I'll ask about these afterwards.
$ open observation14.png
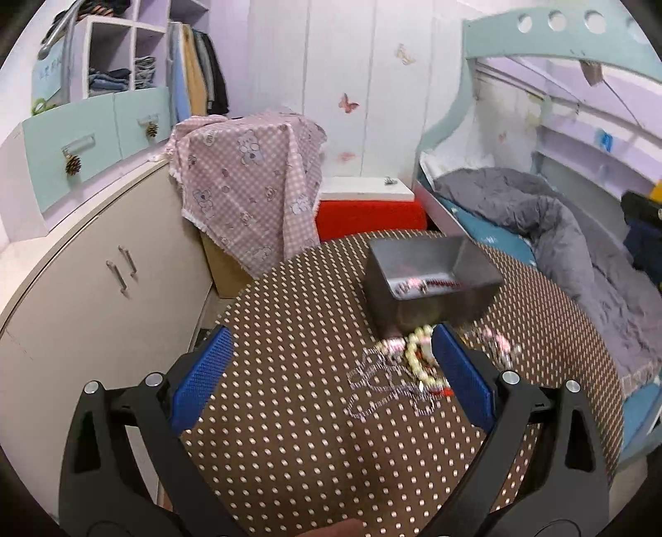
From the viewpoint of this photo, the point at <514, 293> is 30.8 cm away.
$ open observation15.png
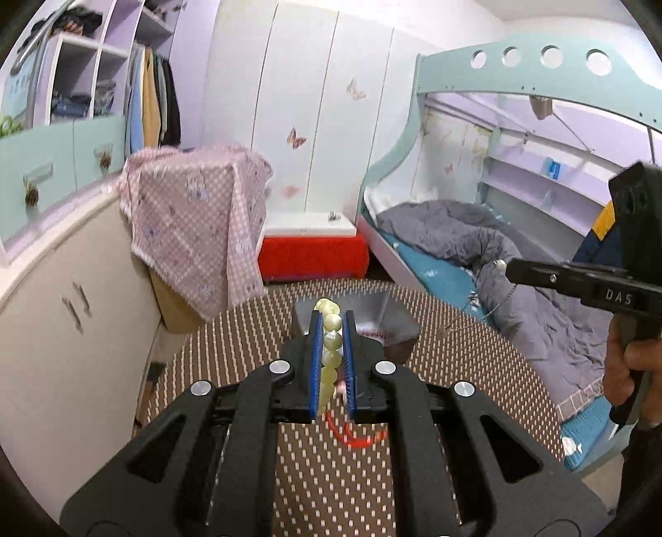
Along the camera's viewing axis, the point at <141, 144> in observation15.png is 78.5 cm out.
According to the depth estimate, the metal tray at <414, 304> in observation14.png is 22.1 cm from the camera.
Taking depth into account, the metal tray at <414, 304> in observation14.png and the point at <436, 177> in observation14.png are 140.5 cm apart.
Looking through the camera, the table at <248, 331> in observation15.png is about 34.2 cm away.
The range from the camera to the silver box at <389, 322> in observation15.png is 35.7 cm.
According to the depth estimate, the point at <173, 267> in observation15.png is 90.0 cm from the camera.
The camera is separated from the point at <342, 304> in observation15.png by 34.3 cm.
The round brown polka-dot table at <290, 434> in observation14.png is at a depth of 17.0 cm.
